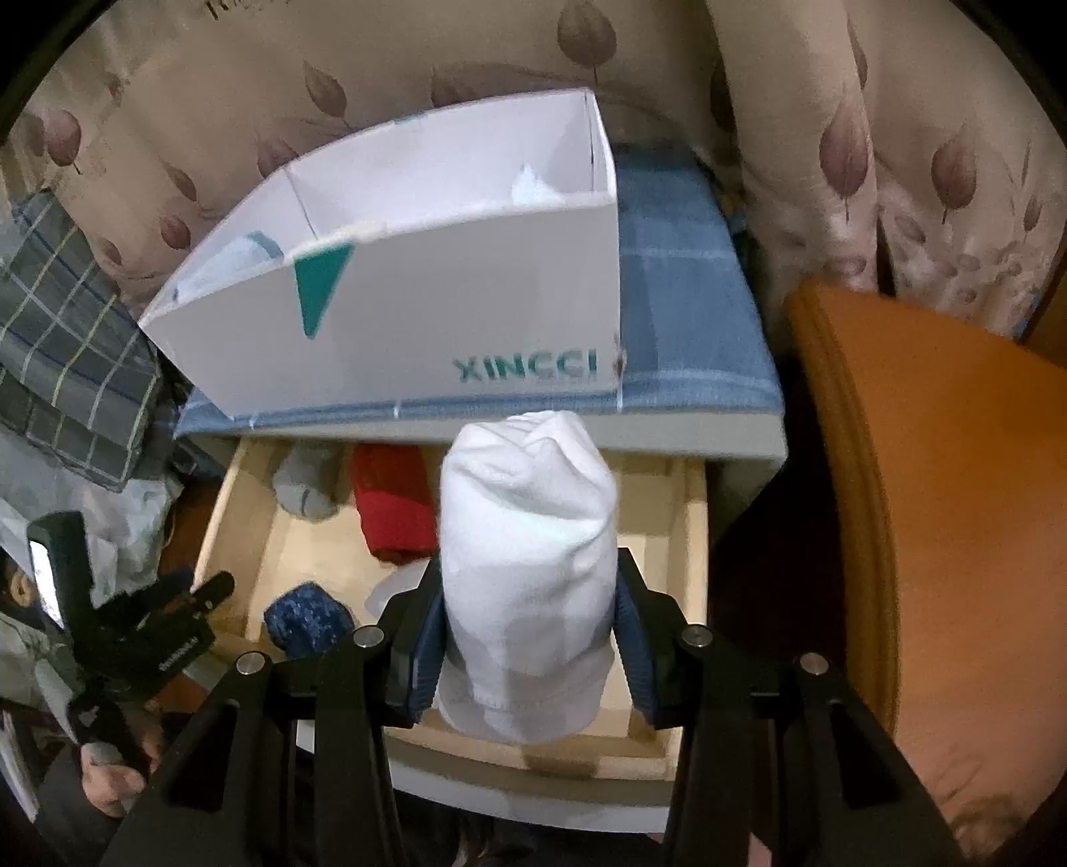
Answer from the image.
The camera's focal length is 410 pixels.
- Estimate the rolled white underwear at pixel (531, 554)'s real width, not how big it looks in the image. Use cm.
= 4
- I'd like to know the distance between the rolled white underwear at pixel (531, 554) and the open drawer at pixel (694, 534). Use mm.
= 184
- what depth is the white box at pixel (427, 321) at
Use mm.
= 171
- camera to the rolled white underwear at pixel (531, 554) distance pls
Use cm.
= 8
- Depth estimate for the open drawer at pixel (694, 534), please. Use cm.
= 23
